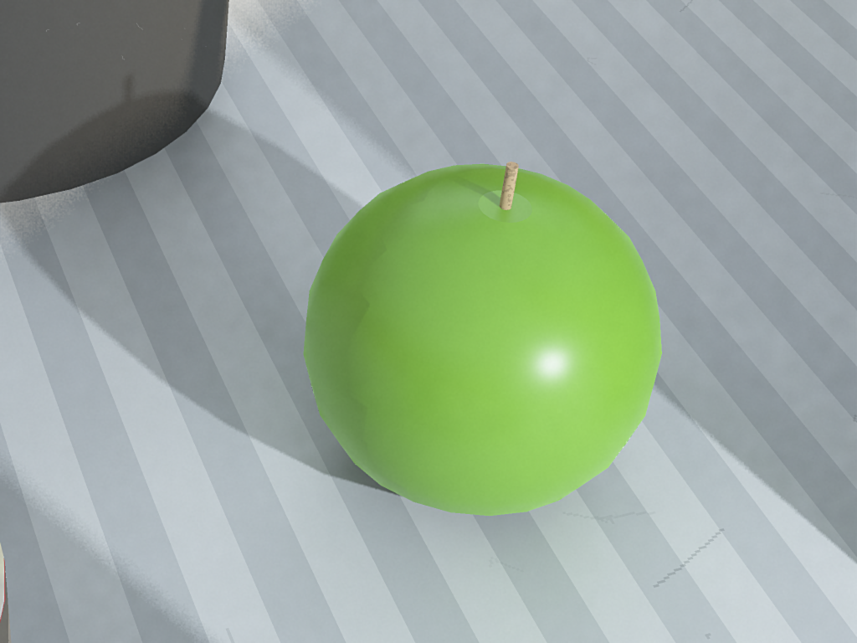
Input: Am I right that the spot at pixel (349, 466) is closer to the camera than the spot at pixel (445, 162), or not?
Output: Yes.
Input: Is distance camera to the spot at pixel (742, 235) smaller than 60 cm?
Output: Yes.
Input: Of the two, the spot at pixel (448, 234) and the spot at pixel (552, 177), which is closest to the camera?
Output: spot at pixel (448, 234)
Input: the camera and the spot at pixel (50, 156) less than 20 cm apart?
Output: No.
Input: Work out how far the spot at pixel (21, 151) is from the camera's viewpoint. [centimeters] Just the number.
Output: 42.4
Input: Calculate the distance from the spot at pixel (21, 151) to the spot at pixel (448, 234). [centimeters] Just the number.
Output: 14.9
